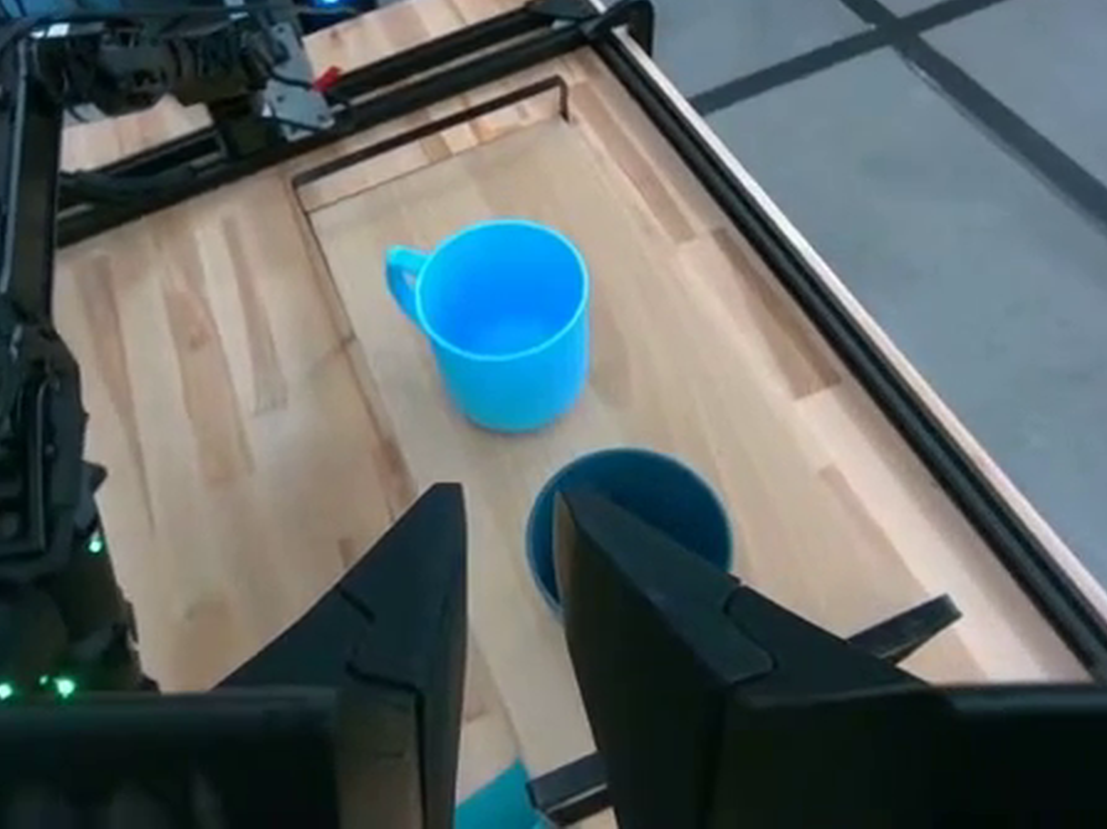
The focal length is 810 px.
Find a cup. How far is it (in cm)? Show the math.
Position in the image: (491, 293)
Edges: (473, 228), (531, 430)
Size in pixels = √((531 - 473)² + (430 - 228)²) = 210 px
True size ≈ 11.3 cm
Distance = focal length · true size / size in pixels = 810 · 11.3 / 210 = 43.6 cm
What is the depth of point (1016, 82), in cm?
185.2
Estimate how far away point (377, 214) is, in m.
0.567
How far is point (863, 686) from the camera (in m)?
0.060
